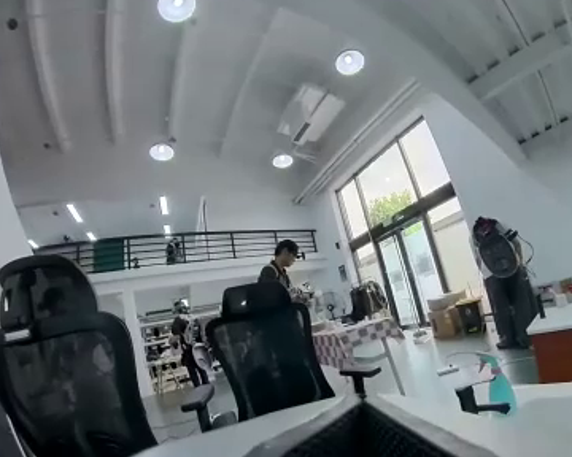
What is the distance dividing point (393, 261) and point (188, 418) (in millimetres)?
5094

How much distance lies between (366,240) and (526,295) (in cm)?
416.8

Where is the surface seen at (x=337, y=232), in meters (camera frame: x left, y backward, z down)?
(-1.389, -6.505, 0.087)

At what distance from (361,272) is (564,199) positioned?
4.86m

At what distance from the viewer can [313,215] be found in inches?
293.23

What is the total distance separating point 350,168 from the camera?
20.327 feet

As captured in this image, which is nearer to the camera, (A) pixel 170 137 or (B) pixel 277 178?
(A) pixel 170 137

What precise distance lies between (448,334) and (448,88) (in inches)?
143.80

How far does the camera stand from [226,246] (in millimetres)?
6471

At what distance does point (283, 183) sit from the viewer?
7850 millimetres

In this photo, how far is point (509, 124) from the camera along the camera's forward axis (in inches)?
89.41

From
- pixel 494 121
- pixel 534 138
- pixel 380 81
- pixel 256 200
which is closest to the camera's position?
pixel 494 121

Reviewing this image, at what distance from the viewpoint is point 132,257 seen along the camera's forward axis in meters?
5.64

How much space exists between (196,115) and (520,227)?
7012mm

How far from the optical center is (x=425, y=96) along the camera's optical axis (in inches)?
166.62

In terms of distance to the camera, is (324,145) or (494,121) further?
(324,145)

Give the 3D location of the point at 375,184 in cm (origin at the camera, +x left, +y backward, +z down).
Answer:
(-218.8, -579.5, -116.2)

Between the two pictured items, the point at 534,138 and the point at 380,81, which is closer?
the point at 534,138

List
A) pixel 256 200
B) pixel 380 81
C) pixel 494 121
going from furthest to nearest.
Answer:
pixel 256 200 > pixel 380 81 > pixel 494 121

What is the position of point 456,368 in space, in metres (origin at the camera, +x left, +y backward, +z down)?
(-1.713, -1.762, 1.431)

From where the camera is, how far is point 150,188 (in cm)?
630.7

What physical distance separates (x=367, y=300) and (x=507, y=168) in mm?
3955

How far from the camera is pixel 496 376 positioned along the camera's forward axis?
419mm
